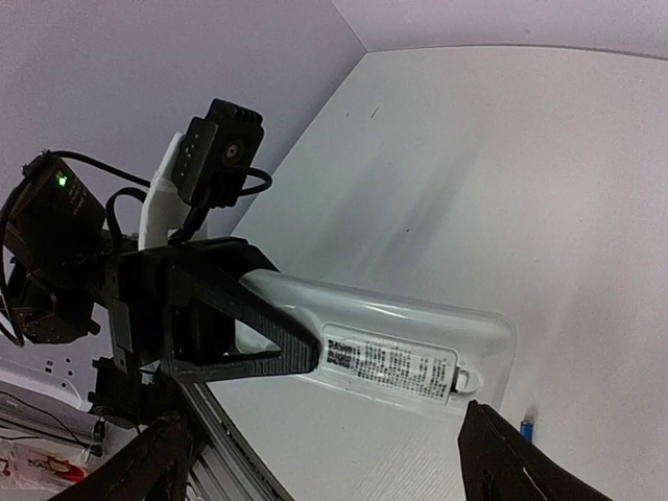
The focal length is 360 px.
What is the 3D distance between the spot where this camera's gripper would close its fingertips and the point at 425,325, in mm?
61

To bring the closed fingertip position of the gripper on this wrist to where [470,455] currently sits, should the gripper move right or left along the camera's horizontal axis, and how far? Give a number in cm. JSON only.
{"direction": "right", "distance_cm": 4.2}

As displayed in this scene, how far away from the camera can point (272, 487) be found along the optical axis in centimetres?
35.3

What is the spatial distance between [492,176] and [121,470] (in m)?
0.427

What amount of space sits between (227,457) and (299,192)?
1.384 feet

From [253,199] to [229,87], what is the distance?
22.4cm

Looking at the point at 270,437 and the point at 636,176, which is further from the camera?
the point at 270,437

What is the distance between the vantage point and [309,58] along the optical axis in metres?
0.697

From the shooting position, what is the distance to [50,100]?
0.412 meters

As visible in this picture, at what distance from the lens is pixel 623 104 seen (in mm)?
309

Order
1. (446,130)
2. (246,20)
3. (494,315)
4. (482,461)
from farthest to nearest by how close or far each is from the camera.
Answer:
(246,20) > (446,130) > (494,315) > (482,461)

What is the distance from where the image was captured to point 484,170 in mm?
396

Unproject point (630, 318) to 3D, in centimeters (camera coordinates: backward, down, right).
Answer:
(-22.9, 5.9, 26.3)

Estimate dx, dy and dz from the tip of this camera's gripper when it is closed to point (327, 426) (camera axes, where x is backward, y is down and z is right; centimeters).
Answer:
(-26.5, 13.8, 0.1)

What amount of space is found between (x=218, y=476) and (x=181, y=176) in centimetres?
40.3

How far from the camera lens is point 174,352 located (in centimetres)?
16.9

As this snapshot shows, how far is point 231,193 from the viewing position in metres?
0.195

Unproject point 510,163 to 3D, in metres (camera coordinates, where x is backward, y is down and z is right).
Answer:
(-0.377, -0.104, 0.218)

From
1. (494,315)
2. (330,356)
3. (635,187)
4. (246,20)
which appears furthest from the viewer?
(246,20)

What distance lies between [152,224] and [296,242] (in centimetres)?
35.2

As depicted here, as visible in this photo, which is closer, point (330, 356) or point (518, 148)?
point (330, 356)

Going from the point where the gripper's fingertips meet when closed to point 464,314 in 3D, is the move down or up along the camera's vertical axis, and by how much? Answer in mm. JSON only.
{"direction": "up", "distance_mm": 28}

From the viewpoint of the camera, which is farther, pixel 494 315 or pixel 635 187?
pixel 635 187

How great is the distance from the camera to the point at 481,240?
35.8 cm

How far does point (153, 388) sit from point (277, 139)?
0.524 metres

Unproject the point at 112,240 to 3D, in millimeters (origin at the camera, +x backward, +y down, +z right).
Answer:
(-201, -7, -136)

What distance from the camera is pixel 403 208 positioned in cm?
44.3
